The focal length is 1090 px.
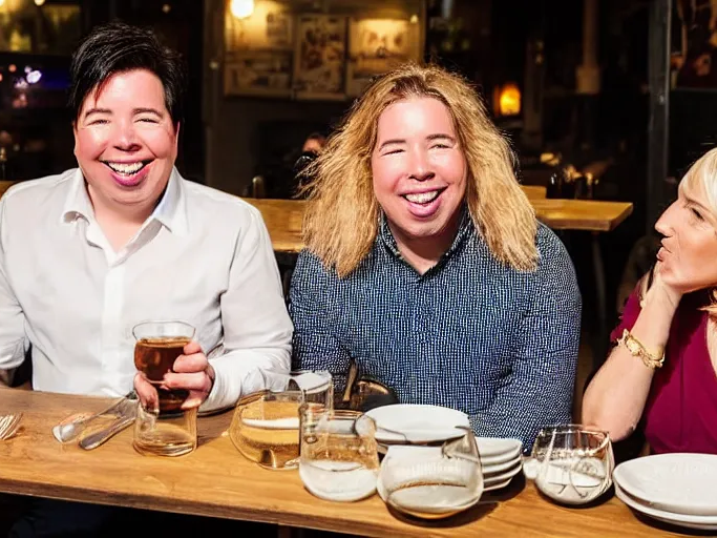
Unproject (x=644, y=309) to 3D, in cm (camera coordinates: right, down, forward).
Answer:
(50, 7, 193)

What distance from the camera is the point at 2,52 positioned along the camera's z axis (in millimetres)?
5355

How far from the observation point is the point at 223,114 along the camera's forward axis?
18.2ft

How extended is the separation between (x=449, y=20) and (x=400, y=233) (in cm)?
370

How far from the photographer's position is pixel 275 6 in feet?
18.7

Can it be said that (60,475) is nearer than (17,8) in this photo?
Yes

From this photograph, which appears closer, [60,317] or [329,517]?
[329,517]

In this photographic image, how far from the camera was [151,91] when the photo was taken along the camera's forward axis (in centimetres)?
214

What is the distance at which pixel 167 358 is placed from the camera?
1.66m

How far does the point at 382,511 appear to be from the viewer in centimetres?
145

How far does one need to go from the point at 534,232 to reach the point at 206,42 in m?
3.83

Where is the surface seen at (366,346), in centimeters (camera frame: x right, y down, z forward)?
(2, 15, 214)

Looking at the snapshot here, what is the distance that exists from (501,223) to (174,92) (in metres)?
0.70

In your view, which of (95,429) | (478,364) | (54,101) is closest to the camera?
(95,429)

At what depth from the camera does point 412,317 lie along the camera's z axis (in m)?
2.11

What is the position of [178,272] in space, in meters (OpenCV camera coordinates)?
(-0.36, 0.01, 2.16)

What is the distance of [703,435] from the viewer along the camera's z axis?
191 cm

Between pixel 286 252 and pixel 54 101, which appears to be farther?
pixel 54 101

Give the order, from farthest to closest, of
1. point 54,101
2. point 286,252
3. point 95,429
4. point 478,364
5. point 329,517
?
point 54,101, point 286,252, point 478,364, point 95,429, point 329,517

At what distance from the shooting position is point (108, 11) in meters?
5.48

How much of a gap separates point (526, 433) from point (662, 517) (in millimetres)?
614

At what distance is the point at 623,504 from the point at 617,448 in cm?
202

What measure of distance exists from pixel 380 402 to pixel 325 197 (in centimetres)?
49
